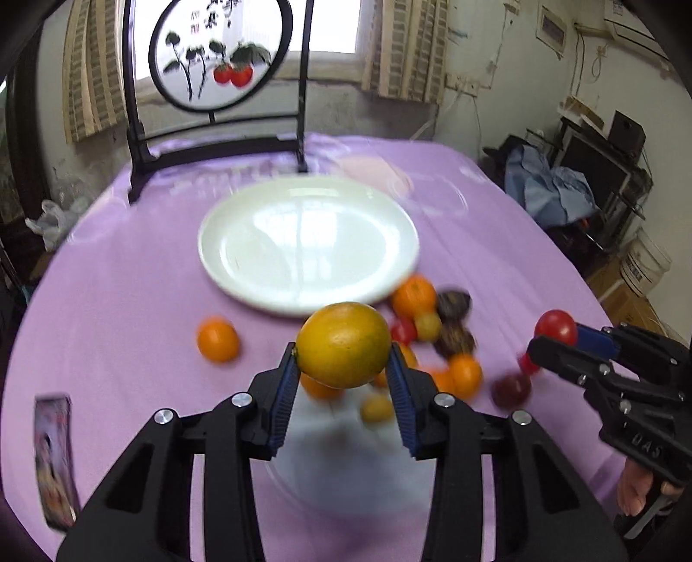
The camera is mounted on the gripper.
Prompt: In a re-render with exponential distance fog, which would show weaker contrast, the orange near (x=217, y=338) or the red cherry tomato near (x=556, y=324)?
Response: the orange

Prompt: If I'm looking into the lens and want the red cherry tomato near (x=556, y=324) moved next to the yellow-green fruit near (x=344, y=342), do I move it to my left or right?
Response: right

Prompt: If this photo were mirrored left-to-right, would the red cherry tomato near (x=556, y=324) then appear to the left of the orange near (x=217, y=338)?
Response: yes

